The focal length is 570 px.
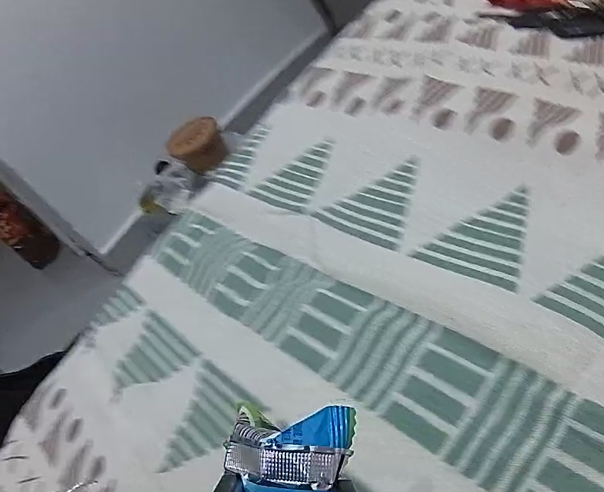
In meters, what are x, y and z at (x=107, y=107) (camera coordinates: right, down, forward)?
(-0.454, -0.343, 1.292)

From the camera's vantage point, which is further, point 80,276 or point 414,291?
point 80,276

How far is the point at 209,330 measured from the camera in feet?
1.19

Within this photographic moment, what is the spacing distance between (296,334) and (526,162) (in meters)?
0.16

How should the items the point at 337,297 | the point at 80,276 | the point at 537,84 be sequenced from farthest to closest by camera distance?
the point at 80,276 > the point at 537,84 > the point at 337,297

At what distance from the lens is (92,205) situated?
133.0 centimetres

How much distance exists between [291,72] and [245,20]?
0.20m

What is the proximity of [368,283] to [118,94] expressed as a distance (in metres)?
1.16

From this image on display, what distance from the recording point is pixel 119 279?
140.5 centimetres

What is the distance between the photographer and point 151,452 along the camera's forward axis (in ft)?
1.03

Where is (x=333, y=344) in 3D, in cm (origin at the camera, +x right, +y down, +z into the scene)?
(1.7, 5.1, 30.0)

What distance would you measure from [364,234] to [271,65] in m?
1.30

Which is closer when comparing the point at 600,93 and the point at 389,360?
the point at 389,360

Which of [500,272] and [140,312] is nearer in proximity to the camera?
[500,272]

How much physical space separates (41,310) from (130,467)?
136.6 centimetres

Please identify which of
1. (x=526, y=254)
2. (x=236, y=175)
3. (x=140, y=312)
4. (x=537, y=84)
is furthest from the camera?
(x=236, y=175)

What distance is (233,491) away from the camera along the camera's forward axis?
0.386 ft

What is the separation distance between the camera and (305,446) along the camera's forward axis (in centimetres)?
12.9

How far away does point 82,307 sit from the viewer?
4.625ft

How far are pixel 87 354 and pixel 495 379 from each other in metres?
0.30

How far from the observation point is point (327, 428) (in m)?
0.13

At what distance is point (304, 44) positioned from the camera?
1.58 meters

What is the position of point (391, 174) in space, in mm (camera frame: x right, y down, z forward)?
(56, -47, 364)
